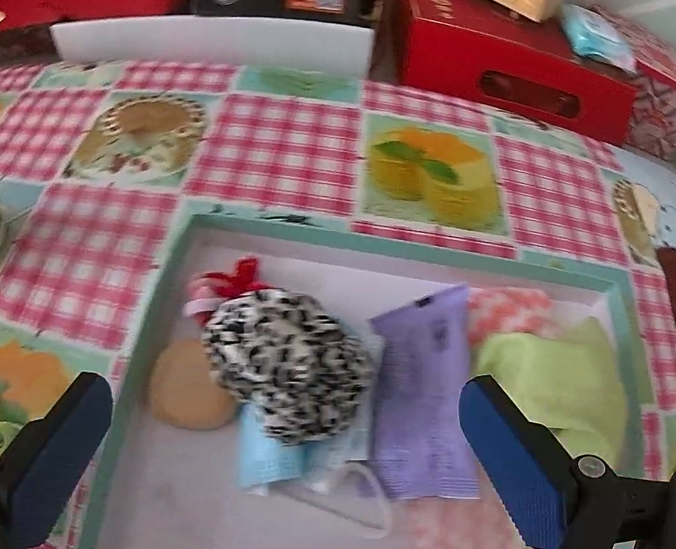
Prompt: Depth to the spot at pixel (338, 9), please.
1) 24.4 centimetres
2) 15.5 centimetres
3) 38.2 centimetres
4) 9.9 centimetres
Response: 3)

Prompt: How far from the camera would you say the spot at pixel (171, 89) is?
1) 53.8 centimetres
2) 14.4 centimetres
3) 22.3 centimetres
4) 34.7 centimetres
Response: 4)

Prompt: Estimate the camera's range to the spot at pixel (481, 539).
1) 17.9 centimetres
2) 10.8 centimetres
Response: 1)

Prompt: Looking at this photo, what's the depth of the spot at pixel (318, 458)?
1) 18.5 centimetres
2) 33.7 centimetres
Response: 1)

Prompt: What is the Euclidean distance between the spot at pixel (381, 120) and the spot at pixel (338, 9)?
1) 10.1 centimetres
2) 15.4 centimetres
Response: 2)

Prompt: depth check: the spot at pixel (357, 477) vs the spot at pixel (381, 120), which is farther
1) the spot at pixel (381, 120)
2) the spot at pixel (357, 477)
Response: 1)

Prompt: Tell me the distance from the viewpoint to the spot at pixel (460, 315).
1) 38.8 centimetres
2) 10.5 centimetres
3) 74.4 centimetres
4) 20.2 centimetres
Response: 4)

Prompt: Taking depth into account, what's the distance between the spot at pixel (481, 539) and the spot at pixel (460, 315)?
1) 12.2 centimetres
2) 5.9 centimetres
3) 2.9 centimetres
Response: 1)

